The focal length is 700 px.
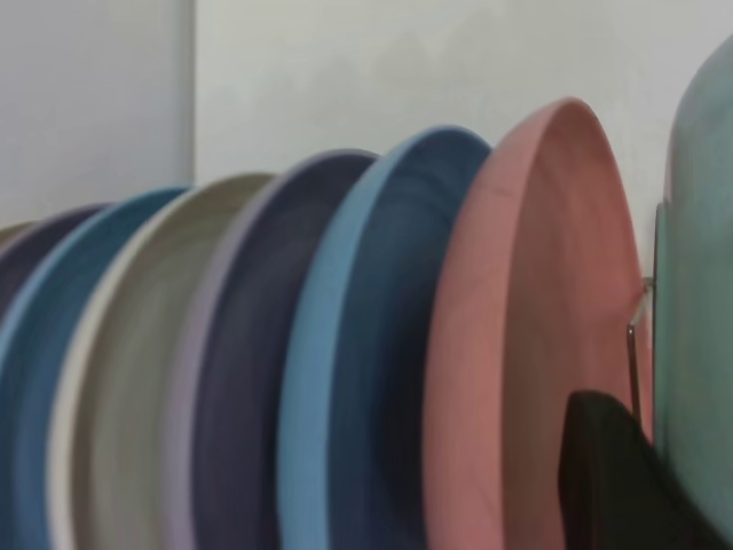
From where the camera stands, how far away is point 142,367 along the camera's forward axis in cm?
21.9

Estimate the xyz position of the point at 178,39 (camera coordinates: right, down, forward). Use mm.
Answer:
(-121, -151, 437)

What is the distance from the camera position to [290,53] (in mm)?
404

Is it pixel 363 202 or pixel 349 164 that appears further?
pixel 349 164

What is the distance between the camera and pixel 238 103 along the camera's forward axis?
0.42 m

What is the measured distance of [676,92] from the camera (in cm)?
31.9

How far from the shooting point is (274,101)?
40.8 centimetres

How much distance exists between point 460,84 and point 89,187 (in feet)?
0.83

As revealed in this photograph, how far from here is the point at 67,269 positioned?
21.3 centimetres

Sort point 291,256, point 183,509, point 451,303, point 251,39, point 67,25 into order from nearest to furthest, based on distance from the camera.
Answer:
point 451,303 < point 183,509 < point 291,256 < point 251,39 < point 67,25

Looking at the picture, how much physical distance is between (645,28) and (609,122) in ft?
0.15

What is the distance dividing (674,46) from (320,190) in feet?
0.65

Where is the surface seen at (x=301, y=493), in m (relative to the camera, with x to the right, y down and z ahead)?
(-0.015, 0.045, 0.149)

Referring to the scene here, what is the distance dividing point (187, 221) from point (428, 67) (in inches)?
7.54

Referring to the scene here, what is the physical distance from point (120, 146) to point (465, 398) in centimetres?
37.9

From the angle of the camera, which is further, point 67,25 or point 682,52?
point 67,25

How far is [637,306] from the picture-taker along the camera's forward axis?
28.5 centimetres

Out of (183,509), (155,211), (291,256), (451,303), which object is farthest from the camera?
(155,211)

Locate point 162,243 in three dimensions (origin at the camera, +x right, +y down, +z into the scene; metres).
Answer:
(-0.067, -0.013, 0.221)

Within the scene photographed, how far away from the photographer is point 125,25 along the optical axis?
45.3 centimetres

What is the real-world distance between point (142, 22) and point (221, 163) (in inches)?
4.38

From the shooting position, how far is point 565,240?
257mm

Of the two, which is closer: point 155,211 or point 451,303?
point 451,303
